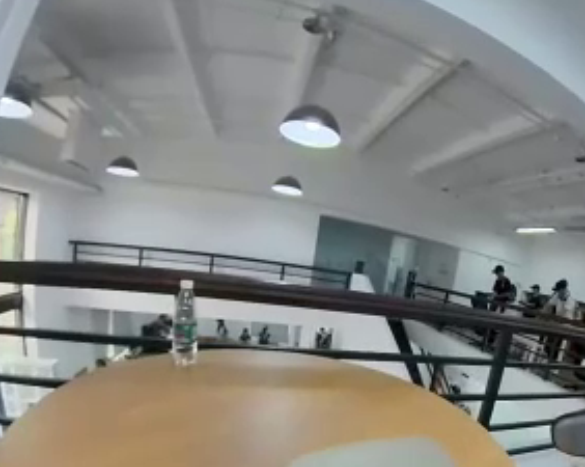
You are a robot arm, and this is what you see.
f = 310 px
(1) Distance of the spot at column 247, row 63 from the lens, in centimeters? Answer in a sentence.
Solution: The spot at column 247, row 63 appears at a camera distance of 470.0 centimeters.
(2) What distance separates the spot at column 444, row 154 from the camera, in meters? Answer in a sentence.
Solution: The range from the camera to the spot at column 444, row 154 is 5.850 meters.
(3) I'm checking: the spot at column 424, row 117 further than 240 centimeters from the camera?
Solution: yes
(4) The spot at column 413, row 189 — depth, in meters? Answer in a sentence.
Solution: The z-distance from the camera to the spot at column 413, row 189 is 7.379 meters.
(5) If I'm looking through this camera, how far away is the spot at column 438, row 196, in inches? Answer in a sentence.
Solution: In camera coordinates, the spot at column 438, row 196 has a depth of 291.9 inches.
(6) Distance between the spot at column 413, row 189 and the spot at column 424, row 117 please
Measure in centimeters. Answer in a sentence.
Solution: Going straight from the spot at column 413, row 189 to the spot at column 424, row 117 covers 256.1 centimeters.
